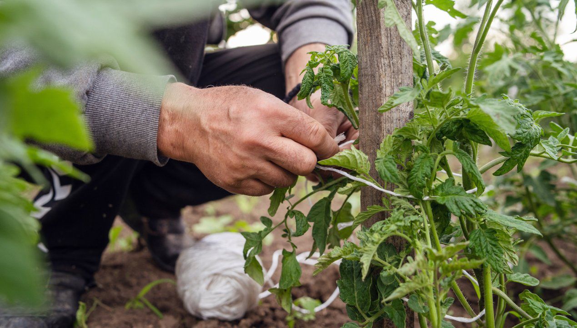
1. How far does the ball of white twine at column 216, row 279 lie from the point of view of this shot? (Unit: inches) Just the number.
32.4
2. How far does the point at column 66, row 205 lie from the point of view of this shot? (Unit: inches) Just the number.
33.0
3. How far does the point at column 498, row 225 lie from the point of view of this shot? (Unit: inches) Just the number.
21.1
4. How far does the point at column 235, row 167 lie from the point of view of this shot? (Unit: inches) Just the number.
23.4
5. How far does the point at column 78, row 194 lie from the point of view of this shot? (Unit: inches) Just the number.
33.1
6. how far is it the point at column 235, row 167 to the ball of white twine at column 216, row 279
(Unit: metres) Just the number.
0.278
